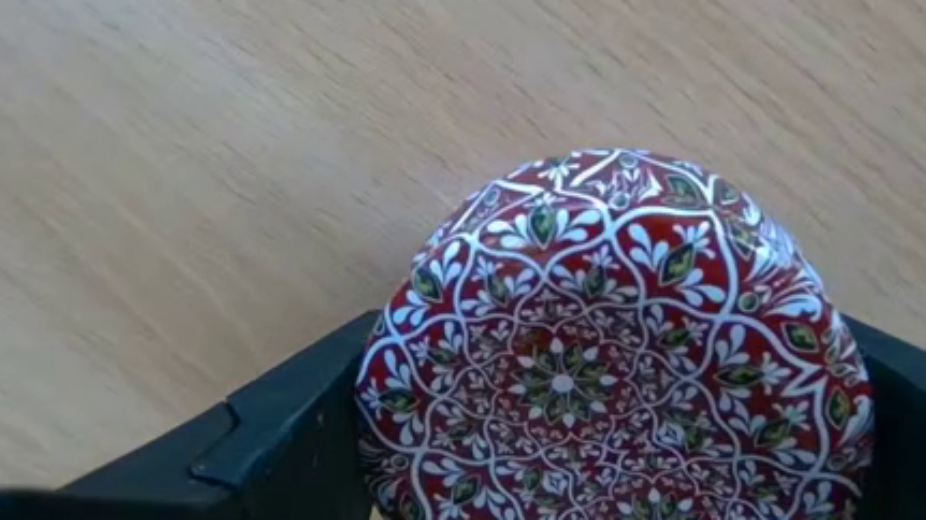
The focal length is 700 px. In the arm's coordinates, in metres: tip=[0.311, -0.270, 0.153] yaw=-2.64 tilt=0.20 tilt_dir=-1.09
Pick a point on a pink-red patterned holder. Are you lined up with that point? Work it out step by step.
Pink-red patterned holder: pixel (613, 377)
Spot straight below the gripper: (612, 338)
Offset right in the picture ~ -0.002 m
Offset up in the picture ~ 0.006 m, after correcting for the viewing angle (in raw pixels, the point is below the landing spot)
Picture right, in the arm's axes = (cos(yaw), sin(yaw)) = (cos(-2.64), sin(-2.64)) = (-0.877, -0.481)
Picture up, in the arm's axes = (-sin(yaw), cos(yaw)) = (0.481, -0.877)
Move = offset right * picture right + offset up * picture up = -0.002 * (-0.877, -0.481) + 0.006 * (0.481, -0.877) = (0.005, -0.004) m
New position = tip + move = (0.311, -0.270) + (0.005, -0.004) = (0.316, -0.274) m
Distance to move = sqrt(0.005**2 + (-0.004)**2) = 0.006 m
Lined up (within 0.02 m)? 0.006 < 0.02, so yes
